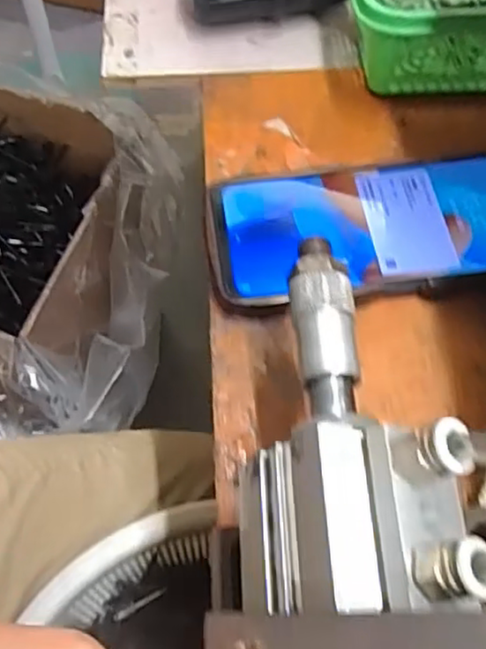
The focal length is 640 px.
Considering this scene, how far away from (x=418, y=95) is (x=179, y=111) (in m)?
1.001

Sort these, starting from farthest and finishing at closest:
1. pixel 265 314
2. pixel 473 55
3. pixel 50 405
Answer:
pixel 50 405, pixel 473 55, pixel 265 314

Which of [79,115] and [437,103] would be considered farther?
[79,115]

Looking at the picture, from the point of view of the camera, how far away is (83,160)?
2.624 feet

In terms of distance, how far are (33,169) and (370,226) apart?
0.588m

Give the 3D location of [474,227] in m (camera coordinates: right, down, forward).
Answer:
(0.115, -0.049, 0.334)

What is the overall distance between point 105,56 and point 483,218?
0.257 metres

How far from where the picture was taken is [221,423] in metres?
0.294

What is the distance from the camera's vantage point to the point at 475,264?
0.324m

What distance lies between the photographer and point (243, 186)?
1.131ft

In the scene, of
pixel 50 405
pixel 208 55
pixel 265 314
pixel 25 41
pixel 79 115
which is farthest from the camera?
pixel 25 41

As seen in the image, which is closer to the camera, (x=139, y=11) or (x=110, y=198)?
(x=139, y=11)

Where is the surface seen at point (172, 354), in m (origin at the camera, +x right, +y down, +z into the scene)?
(-0.130, 0.053, 1.160)

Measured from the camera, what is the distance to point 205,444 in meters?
0.563

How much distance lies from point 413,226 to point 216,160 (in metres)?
0.113

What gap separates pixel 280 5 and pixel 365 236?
0.610ft

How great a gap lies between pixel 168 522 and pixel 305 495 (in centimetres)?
27.0

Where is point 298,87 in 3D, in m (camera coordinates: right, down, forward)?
(0.033, -0.146, 0.396)

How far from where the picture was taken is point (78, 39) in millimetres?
1418

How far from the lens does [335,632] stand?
166mm

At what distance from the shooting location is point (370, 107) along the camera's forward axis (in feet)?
1.274

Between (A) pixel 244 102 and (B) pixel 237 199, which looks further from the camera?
(A) pixel 244 102

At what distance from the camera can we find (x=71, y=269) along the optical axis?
2.181 feet
